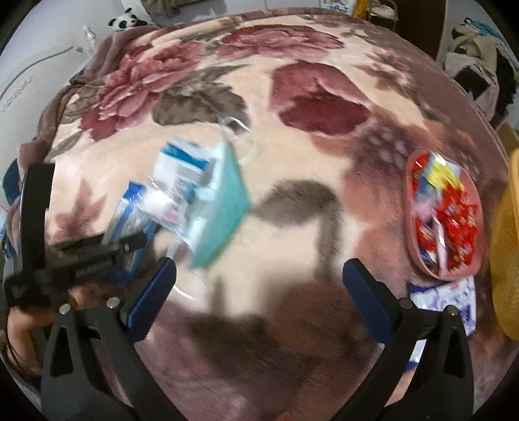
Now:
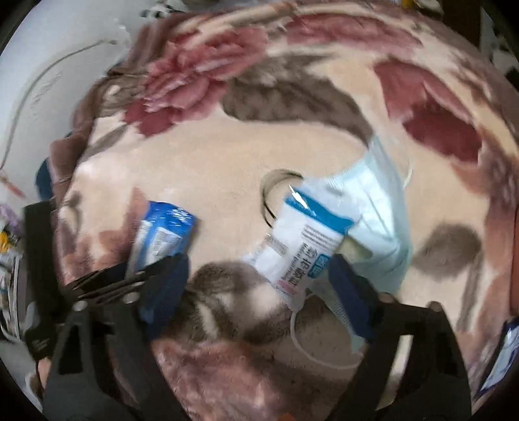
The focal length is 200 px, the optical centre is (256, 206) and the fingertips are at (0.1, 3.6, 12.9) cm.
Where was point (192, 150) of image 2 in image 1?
[121, 148]
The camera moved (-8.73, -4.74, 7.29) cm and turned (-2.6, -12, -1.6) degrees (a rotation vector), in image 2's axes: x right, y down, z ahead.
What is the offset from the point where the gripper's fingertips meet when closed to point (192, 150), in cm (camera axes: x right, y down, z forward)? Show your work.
Same point in image 1: (121, 148)
Lens distortion: too large to triangulate
Depth by eye ≈ 25.4 cm
Right of the camera ≈ -8.7 cm
Down from the camera ≈ -7.6 cm
Offset = (right, down, depth) - fingertips = (-8.7, -7.6, 25.4) - (0.1, 3.6, 12.9) = (-8.8, -11.2, 12.5) cm
Between the fingers? no
